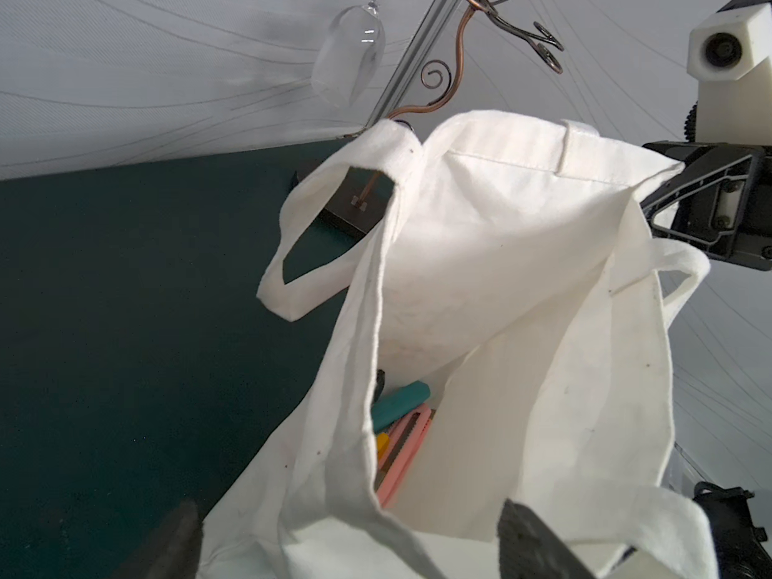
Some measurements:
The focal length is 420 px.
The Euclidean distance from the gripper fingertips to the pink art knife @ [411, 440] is two hundred seventy-five millimetres.
